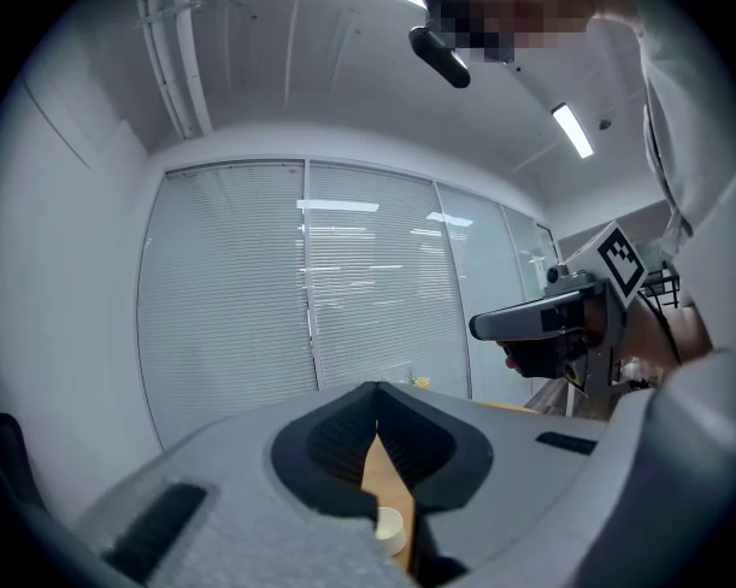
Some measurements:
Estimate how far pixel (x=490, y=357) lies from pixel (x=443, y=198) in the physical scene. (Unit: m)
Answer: 1.45 m
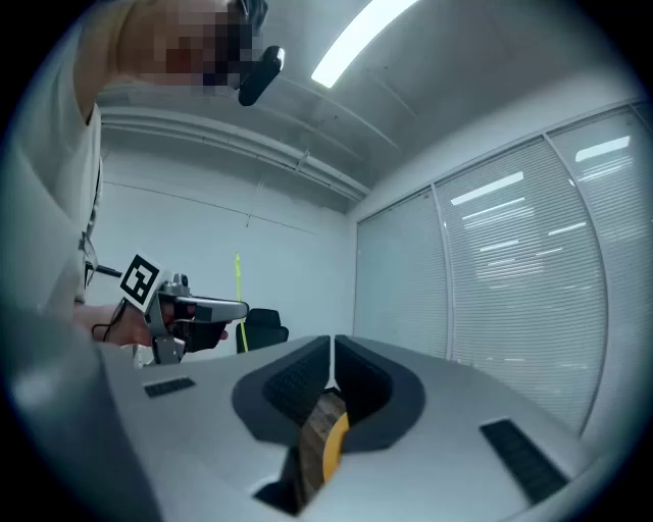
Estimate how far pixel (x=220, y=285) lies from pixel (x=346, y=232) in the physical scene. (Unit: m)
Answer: 1.75 m
